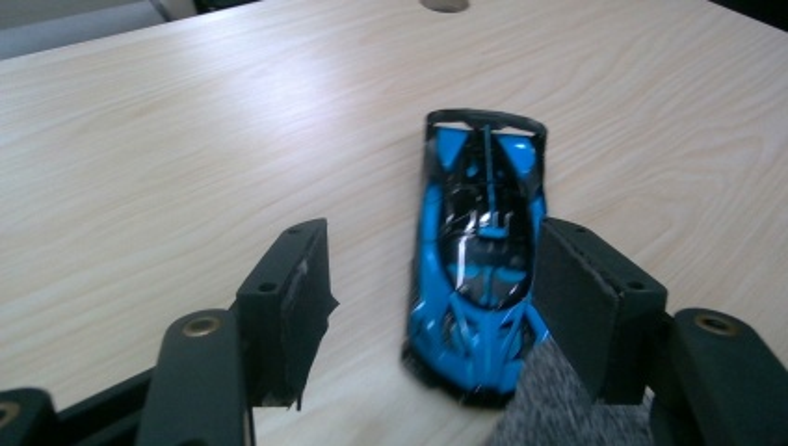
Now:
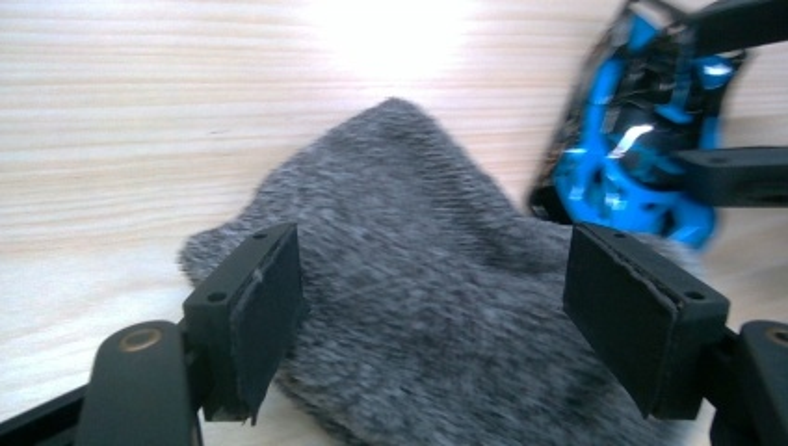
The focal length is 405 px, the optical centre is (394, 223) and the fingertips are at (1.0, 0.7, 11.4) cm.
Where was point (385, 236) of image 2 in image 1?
out of view
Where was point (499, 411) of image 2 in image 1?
out of view
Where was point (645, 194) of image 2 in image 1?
[494, 317]
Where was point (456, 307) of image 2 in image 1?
out of view
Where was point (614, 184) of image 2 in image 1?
[467, 322]
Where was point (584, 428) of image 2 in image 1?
out of view
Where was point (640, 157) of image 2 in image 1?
[479, 280]
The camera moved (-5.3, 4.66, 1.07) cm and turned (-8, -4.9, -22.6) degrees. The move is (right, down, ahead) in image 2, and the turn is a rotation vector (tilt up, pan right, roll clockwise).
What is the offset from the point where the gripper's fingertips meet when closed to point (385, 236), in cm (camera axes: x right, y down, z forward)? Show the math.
Match in image 1: out of view, so can't triangulate
Estimated depth ~ 12.9 cm
Right of the camera = (x - centre x) * depth / focal length = (385 - 394) * 12.9 / 405 = -0.3 cm
Down from the camera = (y - centre y) * depth / focal length = (236 - 223) * 12.9 / 405 = 0.4 cm
From the fingertips = (right, down, depth) - fingertips = (-0.3, 0.4, 12.9) - (1.0, 0.7, 11.4) = (-1.3, -0.3, 1.5) cm
Between the fingers? no
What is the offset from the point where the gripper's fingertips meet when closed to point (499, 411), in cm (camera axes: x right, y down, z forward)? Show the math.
Match in image 1: out of view, so can't triangulate
Estimated depth ~ 10.3 cm
Right of the camera = (x - centre x) * depth / focal length = (499 - 394) * 10.3 / 405 = 2.7 cm
Down from the camera = (y - centre y) * depth / focal length = (411 - 223) * 10.3 / 405 = 4.8 cm
From the fingertips = (right, down, depth) - fingertips = (2.7, 4.8, 10.3) - (1.0, 0.7, 11.4) = (1.7, 4.1, -1.1) cm
Between the fingers? no
